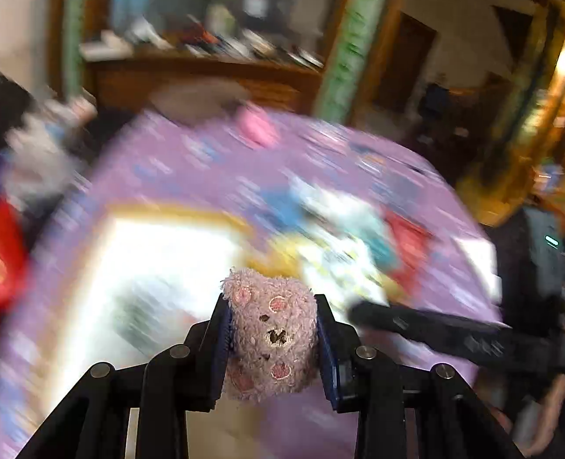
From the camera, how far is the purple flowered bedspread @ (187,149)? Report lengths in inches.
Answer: Around 19.4 in.
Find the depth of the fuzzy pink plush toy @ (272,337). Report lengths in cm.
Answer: I'd estimate 10.1 cm.
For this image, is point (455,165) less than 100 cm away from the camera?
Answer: no
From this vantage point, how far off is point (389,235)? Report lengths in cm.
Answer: It's about 34.2 cm away.
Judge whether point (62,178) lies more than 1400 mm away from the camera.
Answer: no
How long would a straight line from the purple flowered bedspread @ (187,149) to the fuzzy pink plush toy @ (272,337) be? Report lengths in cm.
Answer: Close to 47.6 cm.
